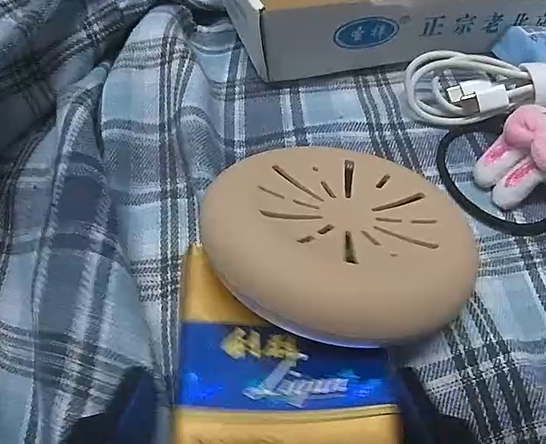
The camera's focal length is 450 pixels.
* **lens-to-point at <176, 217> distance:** 16 centimeters
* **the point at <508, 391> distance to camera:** 11 centimeters
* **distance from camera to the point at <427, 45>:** 20 centimeters
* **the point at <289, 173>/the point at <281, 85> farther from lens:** the point at <281, 85>
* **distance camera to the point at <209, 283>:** 12 centimeters
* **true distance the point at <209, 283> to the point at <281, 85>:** 12 centimeters
